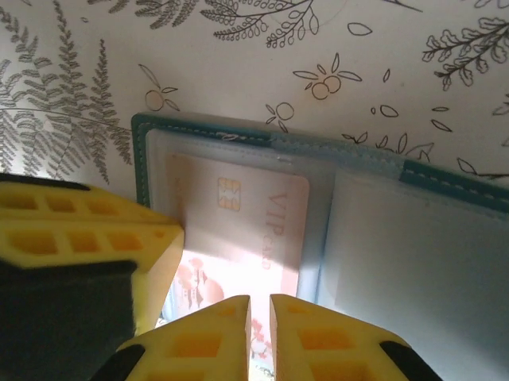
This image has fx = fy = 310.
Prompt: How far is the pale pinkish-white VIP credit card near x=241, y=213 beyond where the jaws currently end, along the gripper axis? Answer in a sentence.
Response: Measured along the approach axis, the fingertips are short of the pale pinkish-white VIP credit card near x=241, y=213 by 2.4 centimetres.

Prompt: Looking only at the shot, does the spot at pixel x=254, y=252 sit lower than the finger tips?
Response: No.

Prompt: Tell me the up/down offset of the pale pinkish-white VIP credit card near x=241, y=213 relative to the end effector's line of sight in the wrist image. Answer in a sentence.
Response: Aligning the fingers with the pale pinkish-white VIP credit card near x=241, y=213, as seen in the wrist camera, takes a vertical move of 1.9 centimetres up.

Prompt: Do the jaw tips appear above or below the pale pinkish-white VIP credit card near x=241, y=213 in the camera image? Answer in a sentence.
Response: In the camera image, the jaw tips are below the pale pinkish-white VIP credit card near x=241, y=213.

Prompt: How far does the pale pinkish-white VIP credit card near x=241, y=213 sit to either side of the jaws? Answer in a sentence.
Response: For the fingers to line up with the pale pinkish-white VIP credit card near x=241, y=213, the hand should shift 0.6 centimetres to the left.

